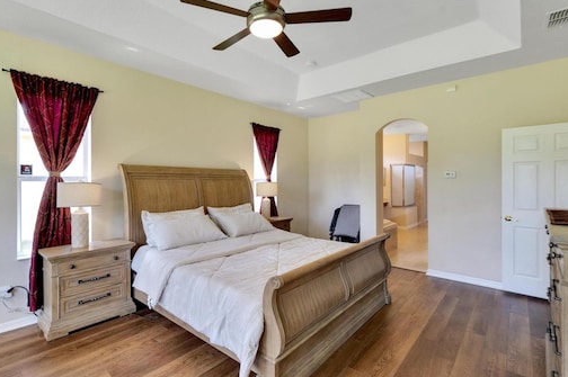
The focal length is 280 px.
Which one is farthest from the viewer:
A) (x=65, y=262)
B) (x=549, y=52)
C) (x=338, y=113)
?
(x=338, y=113)

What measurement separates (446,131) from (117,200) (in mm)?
4524

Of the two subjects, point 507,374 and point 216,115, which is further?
point 216,115

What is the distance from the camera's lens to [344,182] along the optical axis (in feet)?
19.4

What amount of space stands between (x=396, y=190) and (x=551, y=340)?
6.66 metres

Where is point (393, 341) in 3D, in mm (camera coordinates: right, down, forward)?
(950, 1329, 2525)

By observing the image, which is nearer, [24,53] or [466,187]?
[24,53]

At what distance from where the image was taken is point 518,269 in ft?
11.7

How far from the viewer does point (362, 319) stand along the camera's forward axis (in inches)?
109

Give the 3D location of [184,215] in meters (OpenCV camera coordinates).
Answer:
(-1.23, 0.33, 3.46)

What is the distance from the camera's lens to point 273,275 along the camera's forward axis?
2.26 meters

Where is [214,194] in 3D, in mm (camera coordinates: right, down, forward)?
(-1031, 77, 4165)

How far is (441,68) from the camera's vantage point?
11.7 ft

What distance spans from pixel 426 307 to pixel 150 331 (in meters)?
2.87

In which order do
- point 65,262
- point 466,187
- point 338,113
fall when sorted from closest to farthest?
point 65,262 < point 466,187 < point 338,113

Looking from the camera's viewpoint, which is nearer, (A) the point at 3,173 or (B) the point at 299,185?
(A) the point at 3,173

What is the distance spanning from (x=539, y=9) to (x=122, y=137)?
433 centimetres

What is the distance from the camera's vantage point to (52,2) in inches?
90.9

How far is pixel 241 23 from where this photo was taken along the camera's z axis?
3125mm

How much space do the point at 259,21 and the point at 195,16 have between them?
1335mm

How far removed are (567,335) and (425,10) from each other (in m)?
3.02

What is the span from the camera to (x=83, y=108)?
297cm

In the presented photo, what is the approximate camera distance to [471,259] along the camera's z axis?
13.1 ft
